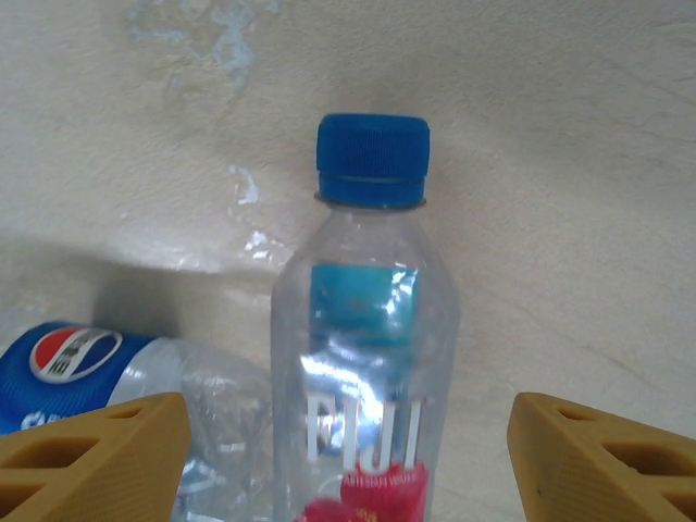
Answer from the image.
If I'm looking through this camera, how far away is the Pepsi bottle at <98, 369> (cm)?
Approximately 13.7 cm.
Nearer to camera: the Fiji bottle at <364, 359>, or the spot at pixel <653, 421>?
The Fiji bottle at <364, 359> sits closer.
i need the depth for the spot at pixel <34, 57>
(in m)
Roughly 0.141 m.
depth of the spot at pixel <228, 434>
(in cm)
14.1 cm, roughly.
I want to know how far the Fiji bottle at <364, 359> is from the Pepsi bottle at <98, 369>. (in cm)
Roughly 8.8 cm.
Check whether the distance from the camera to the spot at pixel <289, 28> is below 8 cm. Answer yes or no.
no
